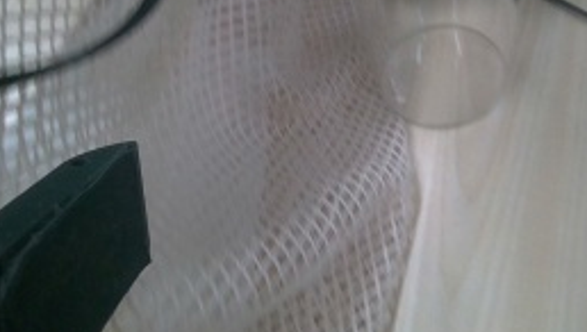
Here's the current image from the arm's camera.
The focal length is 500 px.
What's the camera depth reading for the spot at pixel (478, 258)? Answer in cm.
Approximately 20.0 cm
Could you check if the spot at pixel (280, 180) is closer to the camera than 33 cm? Yes or no?
Yes
Does the spot at pixel (460, 3) lie farther from the camera than the spot at pixel (224, 324)? Yes or no?
Yes
Any idea how far the spot at pixel (460, 3) is from the spot at pixel (524, 112)? Answer in cm.
Approximately 7.6 cm
Distance of the spot at pixel (524, 112) from the lens? Answer in cm.
Approximately 22.0 cm
What is the distance between the camera and the spot at pixel (440, 328)? Answer in cm.
Approximately 19.4 cm
What distance separates the spot at pixel (558, 46) from the camera? Answer in cm.
Approximately 23.0 cm
